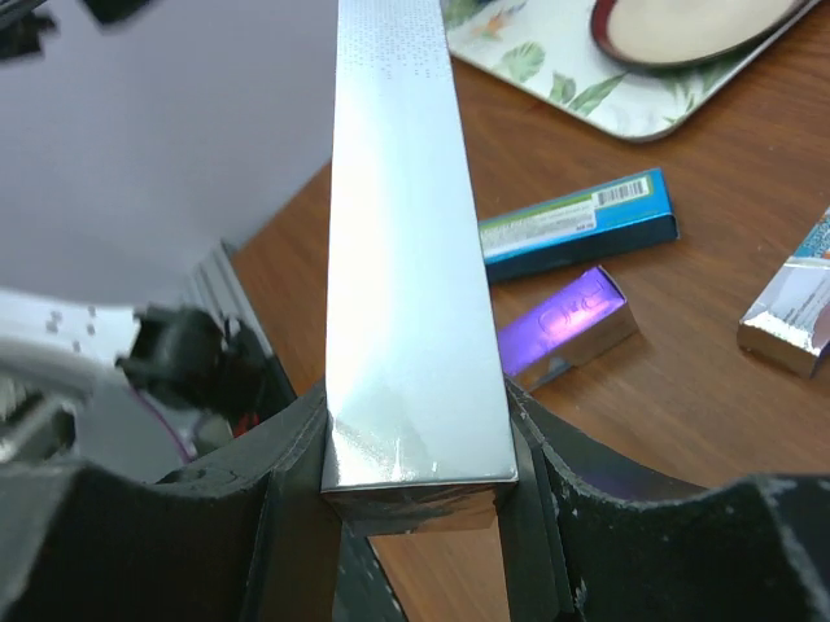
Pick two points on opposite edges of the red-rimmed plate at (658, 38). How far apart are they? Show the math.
Real span ≈ 16.3 cm
Edges: (592, 34), (768, 34)
Span in the image = 768 − 592 = 176 px
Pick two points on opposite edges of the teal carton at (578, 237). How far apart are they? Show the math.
Real span ≈ 5.6 cm
Edges: (568, 196), (585, 260)
Span in the image = √((585 − 568)² + (260 − 196)²) = 66 px
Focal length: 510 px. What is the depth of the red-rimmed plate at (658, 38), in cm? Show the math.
Distance from the camera = focal length × real span ÷ span in the image = 510 × 16.3 ÷ 176 = 47.2 cm
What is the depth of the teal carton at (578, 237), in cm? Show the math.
Distance from the camera = focal length × real span ÷ span in the image = 510 × 5.6 ÷ 66 = 43.3 cm
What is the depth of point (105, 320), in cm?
45.2
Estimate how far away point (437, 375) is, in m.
0.12
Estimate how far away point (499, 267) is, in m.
0.45
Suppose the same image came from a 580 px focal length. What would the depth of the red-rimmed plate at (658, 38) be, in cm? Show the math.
Distance from the camera = focal length × real span ÷ span in the image = 580 × 16.3 ÷ 176 = 53.7 cm
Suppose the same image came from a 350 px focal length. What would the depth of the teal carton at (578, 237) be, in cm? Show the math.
Distance from the camera = focal length × real span ÷ span in the image = 350 × 5.6 ÷ 66 = 29.7 cm
